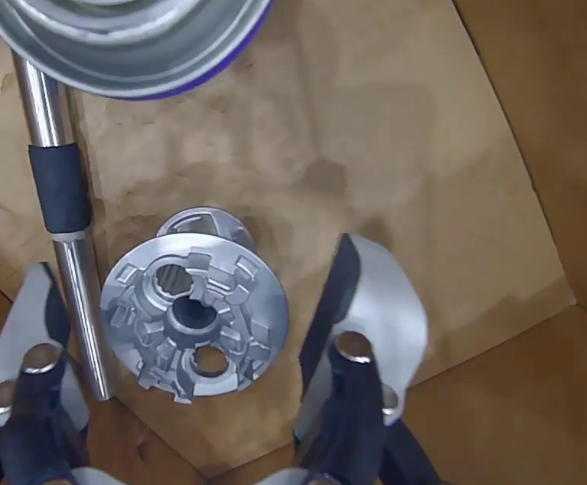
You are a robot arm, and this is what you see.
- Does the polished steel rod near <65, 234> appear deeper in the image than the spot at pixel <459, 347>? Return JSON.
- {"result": false}
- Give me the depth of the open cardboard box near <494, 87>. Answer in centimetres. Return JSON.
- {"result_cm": 15.3}
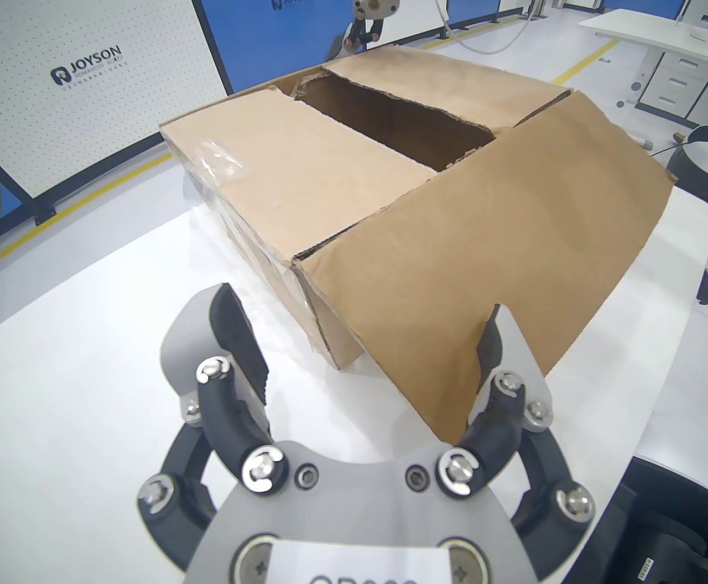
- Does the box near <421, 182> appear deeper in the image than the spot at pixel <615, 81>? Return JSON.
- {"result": false}
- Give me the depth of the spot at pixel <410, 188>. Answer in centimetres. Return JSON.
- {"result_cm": 16.1}
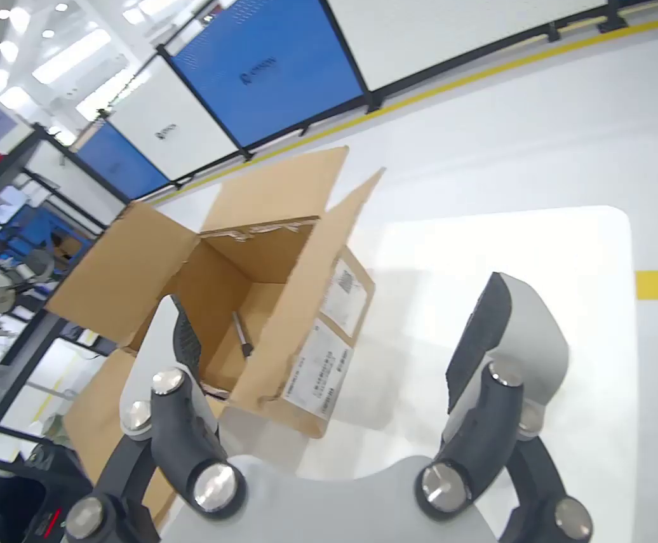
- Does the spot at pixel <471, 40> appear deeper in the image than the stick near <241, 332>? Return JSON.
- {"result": true}
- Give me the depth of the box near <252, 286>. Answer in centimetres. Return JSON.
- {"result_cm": 65.4}
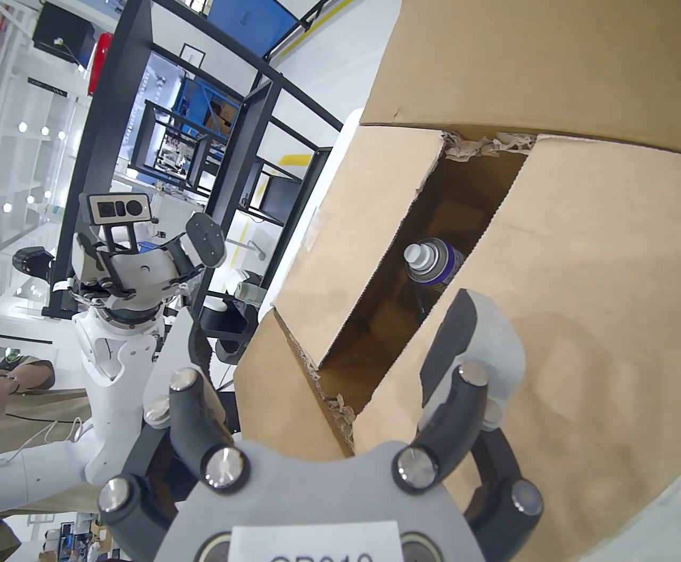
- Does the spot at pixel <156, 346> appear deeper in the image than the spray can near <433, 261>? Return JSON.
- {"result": true}
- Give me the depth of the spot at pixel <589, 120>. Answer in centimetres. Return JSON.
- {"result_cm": 11.4}
